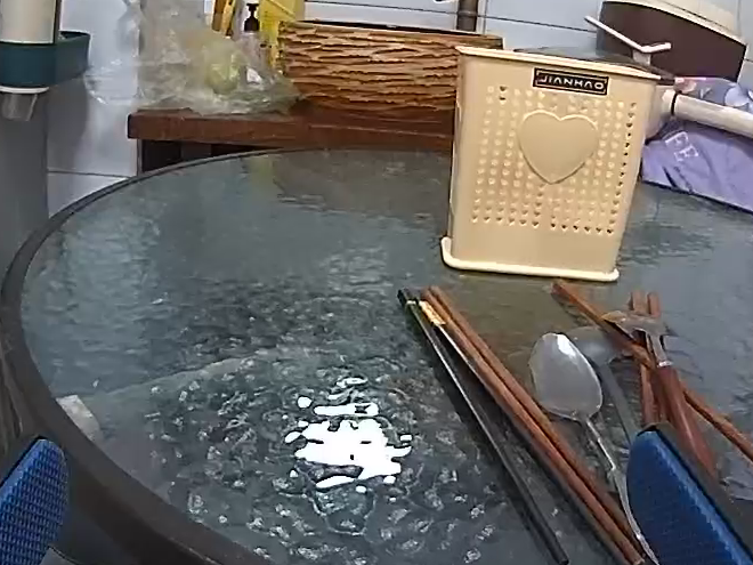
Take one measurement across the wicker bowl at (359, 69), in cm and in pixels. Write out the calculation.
True size ≈ 13.3 cm
Edge pixels: (387, 113), (391, 27)
Size in the image = √((391 - 387)² + (113 - 27)²) = 86 px
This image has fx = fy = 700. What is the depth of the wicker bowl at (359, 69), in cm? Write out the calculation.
Depth = focal length × true size / size in the image = 700 × 13.3 / 86 = 108.3 cm
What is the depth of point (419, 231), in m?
0.59
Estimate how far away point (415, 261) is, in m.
0.51
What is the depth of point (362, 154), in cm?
85.2
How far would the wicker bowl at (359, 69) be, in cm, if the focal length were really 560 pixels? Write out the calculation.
Depth = focal length × true size / size in the image = 560 × 13.3 / 86 = 86.6 cm
